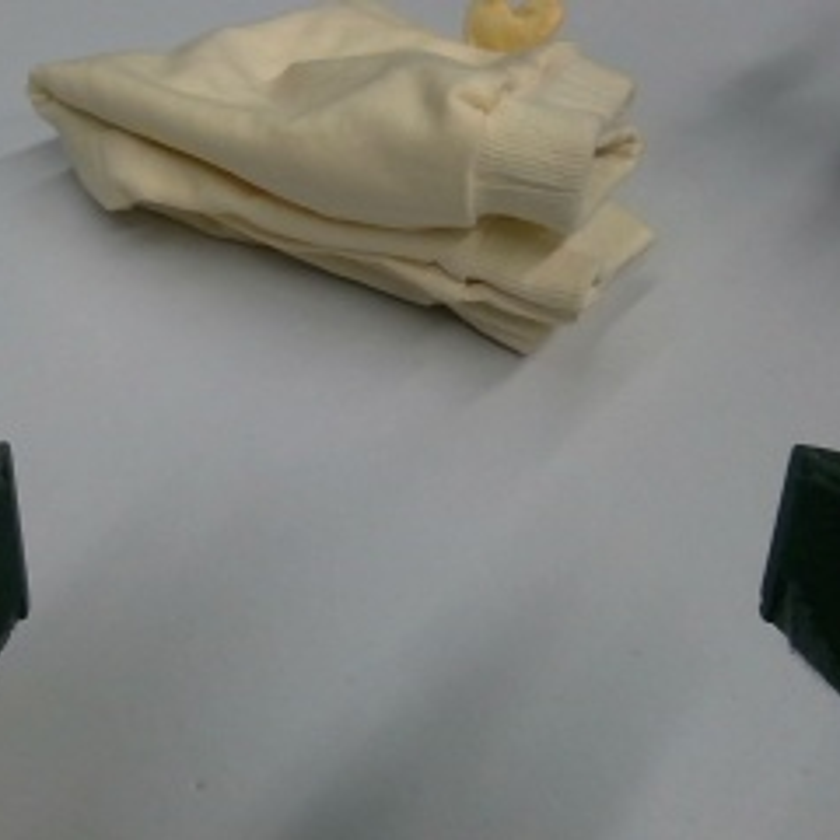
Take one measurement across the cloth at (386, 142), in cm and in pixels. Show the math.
Actual size: about 19.5 cm
Opposite edges: (125, 53), (645, 232)
Size in the image = sqrt((645 - 125)^2 + (232 - 53)^2) = 550 px
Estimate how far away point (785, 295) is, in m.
0.272
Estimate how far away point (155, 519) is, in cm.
19.4
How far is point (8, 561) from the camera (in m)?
0.084
